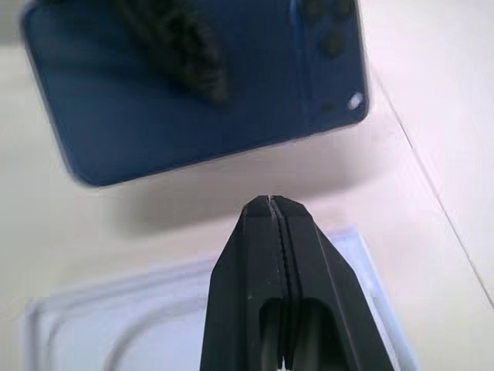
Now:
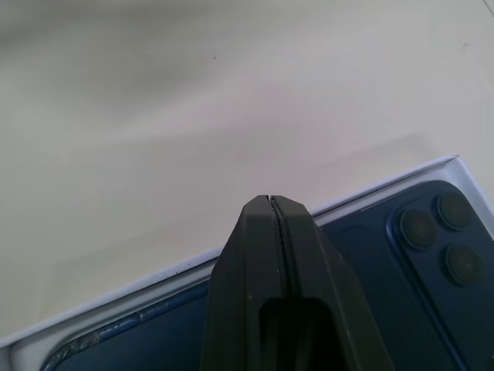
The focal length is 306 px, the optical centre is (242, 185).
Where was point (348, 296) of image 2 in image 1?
on the gripper
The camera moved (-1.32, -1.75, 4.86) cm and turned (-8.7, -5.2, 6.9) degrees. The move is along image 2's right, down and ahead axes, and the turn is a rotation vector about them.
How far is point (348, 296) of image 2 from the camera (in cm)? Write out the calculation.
Match in image 1: it moves with the camera, so can't triangulate
Depth by eye: about 6.1 cm
